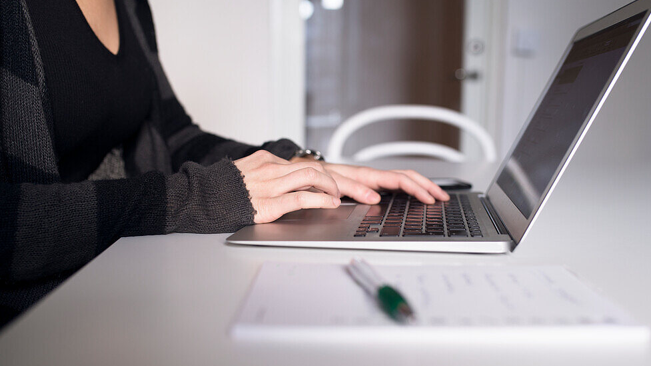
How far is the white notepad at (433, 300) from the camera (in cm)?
35.7
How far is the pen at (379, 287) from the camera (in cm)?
35.8
